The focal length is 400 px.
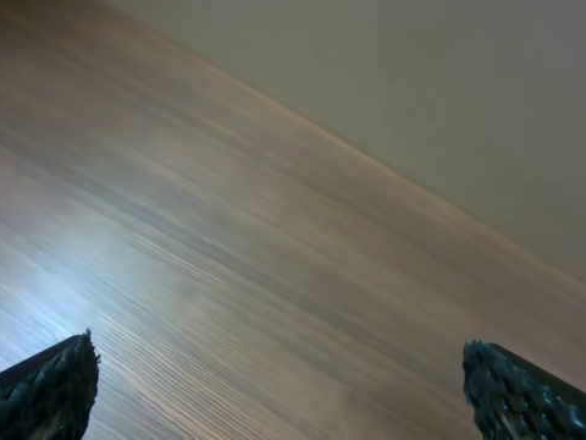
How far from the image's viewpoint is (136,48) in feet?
1.779

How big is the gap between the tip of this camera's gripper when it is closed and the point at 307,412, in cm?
26.6

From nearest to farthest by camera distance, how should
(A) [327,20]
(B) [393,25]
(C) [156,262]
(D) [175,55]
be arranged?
(C) [156,262] → (B) [393,25] → (A) [327,20] → (D) [175,55]

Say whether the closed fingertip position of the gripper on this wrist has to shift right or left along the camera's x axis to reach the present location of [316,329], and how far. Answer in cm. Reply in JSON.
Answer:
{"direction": "right", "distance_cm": 2.4}

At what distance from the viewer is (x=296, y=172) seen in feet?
1.579

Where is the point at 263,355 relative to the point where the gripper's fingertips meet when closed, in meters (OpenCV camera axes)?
(-0.025, 0.084, 0.252)

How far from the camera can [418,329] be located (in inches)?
15.74

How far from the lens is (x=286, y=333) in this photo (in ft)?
1.194

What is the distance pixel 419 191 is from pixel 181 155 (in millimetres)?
301

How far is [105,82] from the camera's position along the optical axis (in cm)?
49.0

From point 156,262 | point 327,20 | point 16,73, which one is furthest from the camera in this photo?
point 16,73

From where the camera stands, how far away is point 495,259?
1.579 ft

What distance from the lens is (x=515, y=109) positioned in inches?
15.66

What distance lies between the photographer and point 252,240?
41.2 centimetres

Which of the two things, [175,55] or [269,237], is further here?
[175,55]

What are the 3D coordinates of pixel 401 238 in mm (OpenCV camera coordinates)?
(126, 22, 463)

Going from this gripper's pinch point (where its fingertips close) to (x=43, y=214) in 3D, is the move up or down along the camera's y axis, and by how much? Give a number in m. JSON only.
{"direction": "up", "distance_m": 0.039}

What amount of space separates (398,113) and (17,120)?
424 millimetres

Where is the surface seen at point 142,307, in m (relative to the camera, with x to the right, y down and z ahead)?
(-0.132, 0.076, 0.344)

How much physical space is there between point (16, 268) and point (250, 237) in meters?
0.210

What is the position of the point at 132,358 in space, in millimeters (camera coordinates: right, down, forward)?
(-130, 113, 319)

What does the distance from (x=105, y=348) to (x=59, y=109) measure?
0.289 meters

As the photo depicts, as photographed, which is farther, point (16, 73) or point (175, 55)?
point (175, 55)

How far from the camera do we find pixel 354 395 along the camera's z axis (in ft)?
1.136

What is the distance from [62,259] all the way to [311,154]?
30.2 centimetres

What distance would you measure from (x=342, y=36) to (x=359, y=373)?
0.349 metres

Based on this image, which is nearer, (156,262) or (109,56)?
(156,262)
